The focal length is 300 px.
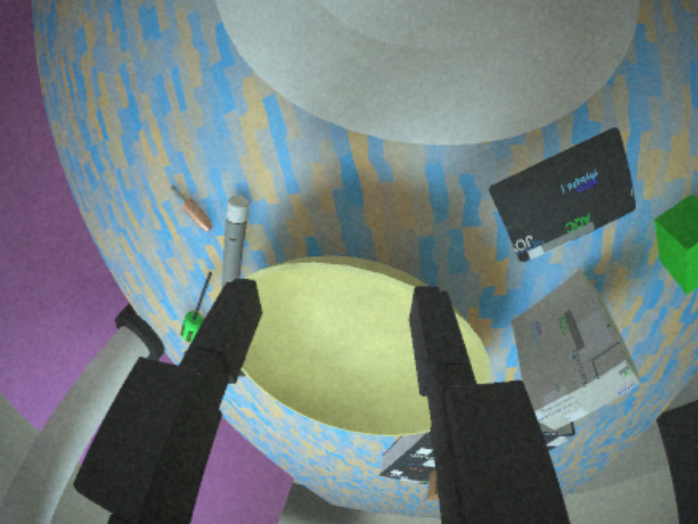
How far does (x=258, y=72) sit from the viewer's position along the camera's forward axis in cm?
12.1

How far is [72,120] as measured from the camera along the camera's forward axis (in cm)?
18.6

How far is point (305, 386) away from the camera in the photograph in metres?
0.24

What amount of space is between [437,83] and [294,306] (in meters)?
0.17

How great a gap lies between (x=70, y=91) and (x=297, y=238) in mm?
286

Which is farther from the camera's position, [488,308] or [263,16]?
[488,308]

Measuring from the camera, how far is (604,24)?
0.07m

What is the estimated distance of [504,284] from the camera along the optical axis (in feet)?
0.56

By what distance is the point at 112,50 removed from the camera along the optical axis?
0.14m

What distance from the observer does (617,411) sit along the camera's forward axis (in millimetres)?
220

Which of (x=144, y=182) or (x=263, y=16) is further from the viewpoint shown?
(x=144, y=182)

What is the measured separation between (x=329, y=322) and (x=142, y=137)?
207mm

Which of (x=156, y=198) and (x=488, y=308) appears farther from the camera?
(x=156, y=198)

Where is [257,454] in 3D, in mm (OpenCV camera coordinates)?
(-296, 609, 781)

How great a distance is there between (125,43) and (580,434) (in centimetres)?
61.6

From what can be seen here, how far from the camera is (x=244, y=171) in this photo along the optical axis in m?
0.17

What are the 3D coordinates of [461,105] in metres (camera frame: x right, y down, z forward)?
(0.049, -0.069, 0.112)
